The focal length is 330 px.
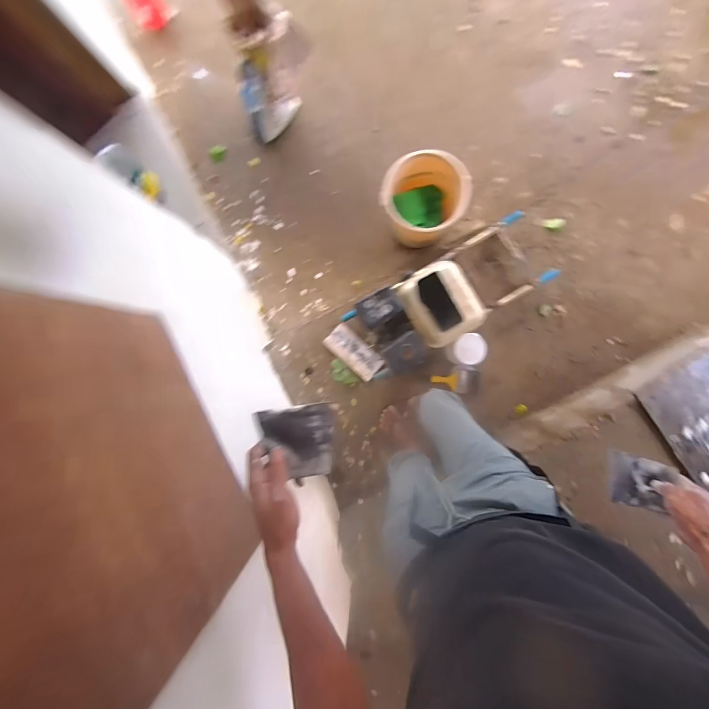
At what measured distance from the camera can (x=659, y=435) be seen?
1.027 m

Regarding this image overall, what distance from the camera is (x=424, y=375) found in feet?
4.452

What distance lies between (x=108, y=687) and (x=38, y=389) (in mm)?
334

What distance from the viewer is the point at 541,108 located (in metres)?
1.538

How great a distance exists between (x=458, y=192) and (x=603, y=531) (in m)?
1.264

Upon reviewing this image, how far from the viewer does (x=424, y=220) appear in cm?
136.1

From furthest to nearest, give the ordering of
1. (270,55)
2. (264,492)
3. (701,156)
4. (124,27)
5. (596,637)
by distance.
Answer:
1. (124,27)
2. (701,156)
3. (270,55)
4. (264,492)
5. (596,637)

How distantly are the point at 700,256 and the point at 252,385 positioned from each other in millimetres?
1735

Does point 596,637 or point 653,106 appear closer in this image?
point 596,637

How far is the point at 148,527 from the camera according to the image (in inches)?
18.01

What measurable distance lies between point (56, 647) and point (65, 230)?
0.720m

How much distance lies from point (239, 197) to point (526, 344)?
146.4 cm

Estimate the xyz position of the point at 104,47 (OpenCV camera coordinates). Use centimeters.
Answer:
(-103.3, -127.0, 136.6)

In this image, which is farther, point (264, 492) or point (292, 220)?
point (292, 220)

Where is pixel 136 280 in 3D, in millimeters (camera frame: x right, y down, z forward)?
(-553, -188, 839)

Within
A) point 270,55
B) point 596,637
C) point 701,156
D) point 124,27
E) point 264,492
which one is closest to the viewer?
point 596,637

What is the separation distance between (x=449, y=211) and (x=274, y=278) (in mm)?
824

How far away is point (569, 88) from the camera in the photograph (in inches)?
57.40

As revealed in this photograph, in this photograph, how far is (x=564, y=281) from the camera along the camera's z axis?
126.6 cm

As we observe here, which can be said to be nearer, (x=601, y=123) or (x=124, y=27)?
(x=601, y=123)

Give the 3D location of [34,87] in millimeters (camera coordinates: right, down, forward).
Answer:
(-1145, -956, 1182)

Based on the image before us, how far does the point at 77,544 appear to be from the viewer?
1.153ft

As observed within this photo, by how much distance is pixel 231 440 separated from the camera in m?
0.853
